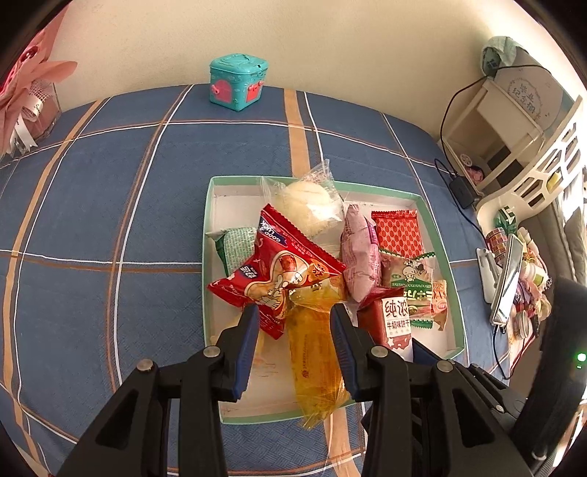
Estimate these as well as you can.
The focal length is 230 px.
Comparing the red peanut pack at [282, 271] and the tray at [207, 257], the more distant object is the tray.
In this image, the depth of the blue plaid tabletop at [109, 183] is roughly 213 mm.
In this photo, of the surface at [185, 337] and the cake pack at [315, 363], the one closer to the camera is the cake pack at [315, 363].
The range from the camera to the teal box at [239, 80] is 263 mm.
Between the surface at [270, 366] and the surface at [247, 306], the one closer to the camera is the surface at [247, 306].
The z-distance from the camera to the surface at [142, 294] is 181 mm.
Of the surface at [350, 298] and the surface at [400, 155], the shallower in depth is the surface at [350, 298].
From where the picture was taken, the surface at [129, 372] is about 146 mm away.
